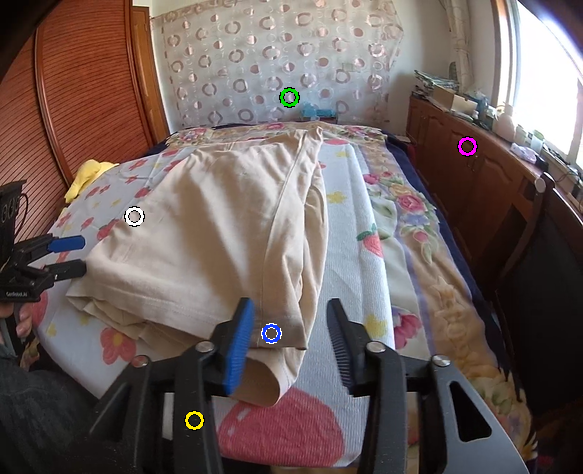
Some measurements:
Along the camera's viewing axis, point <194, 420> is 4 cm out.
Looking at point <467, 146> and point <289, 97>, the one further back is point <289, 97>.
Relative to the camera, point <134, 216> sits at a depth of 19 cm.
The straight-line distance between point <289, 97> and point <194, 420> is 220 cm.
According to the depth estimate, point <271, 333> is 11 cm from the camera.
